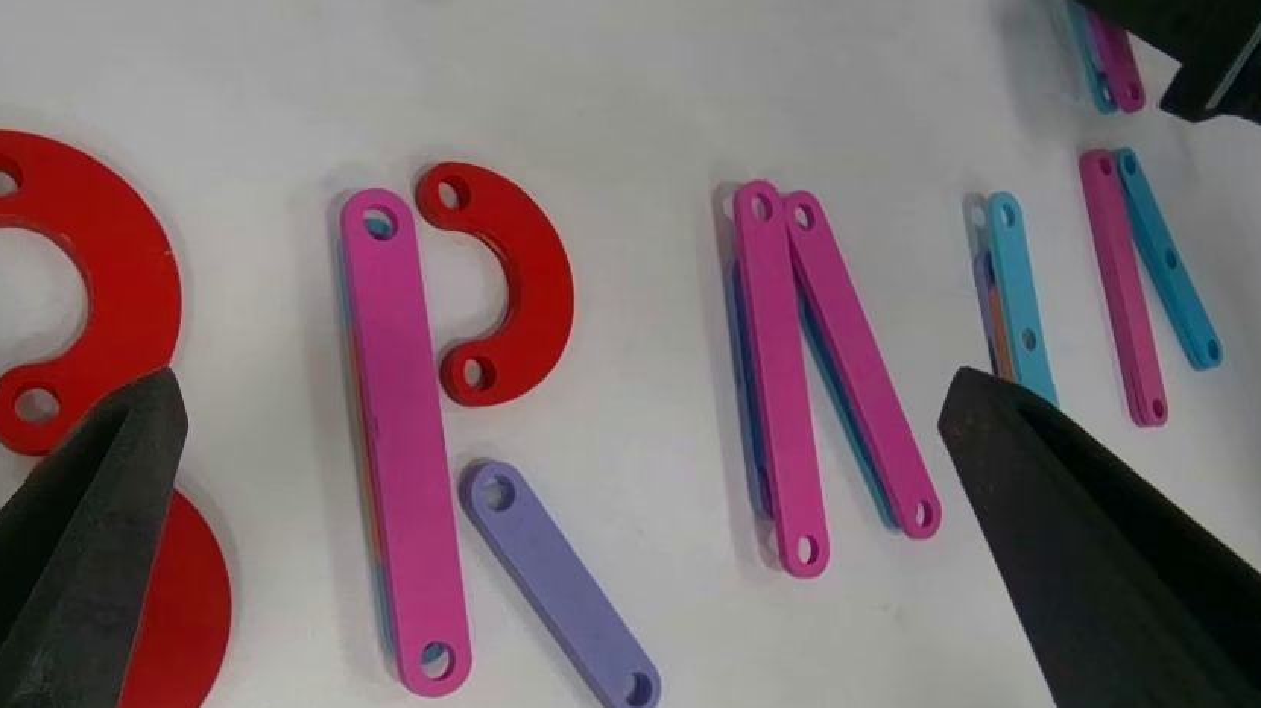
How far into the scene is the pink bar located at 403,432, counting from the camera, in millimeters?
252 millimeters.
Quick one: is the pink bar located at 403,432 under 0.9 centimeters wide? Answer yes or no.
No.
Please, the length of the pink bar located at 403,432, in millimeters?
130 millimeters.
